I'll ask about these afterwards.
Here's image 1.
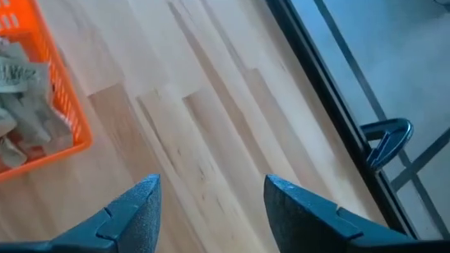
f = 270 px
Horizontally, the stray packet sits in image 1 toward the left.
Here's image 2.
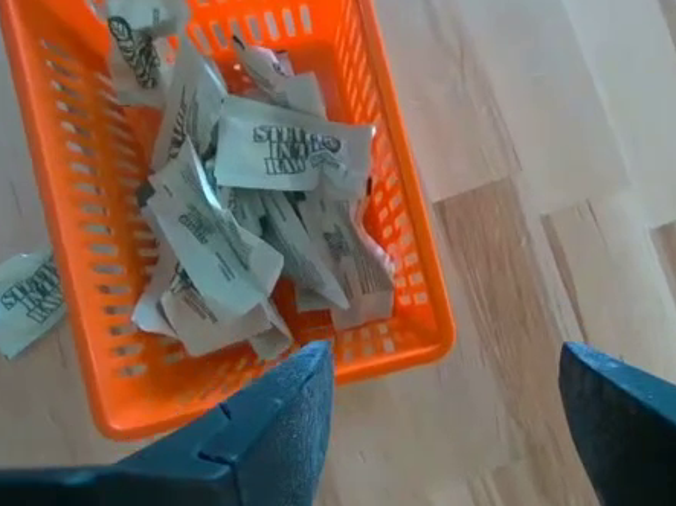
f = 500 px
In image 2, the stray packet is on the left.
